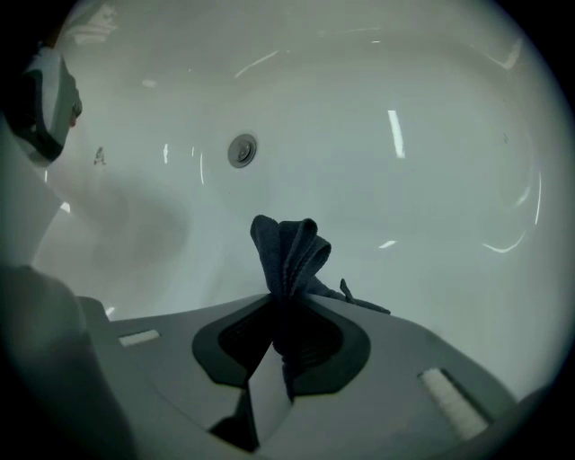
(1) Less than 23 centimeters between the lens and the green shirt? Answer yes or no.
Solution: I can't spot any green shirt.
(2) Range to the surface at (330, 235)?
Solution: 19.3 centimeters
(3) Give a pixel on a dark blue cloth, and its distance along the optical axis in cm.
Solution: (290, 255), 10.4 centimeters
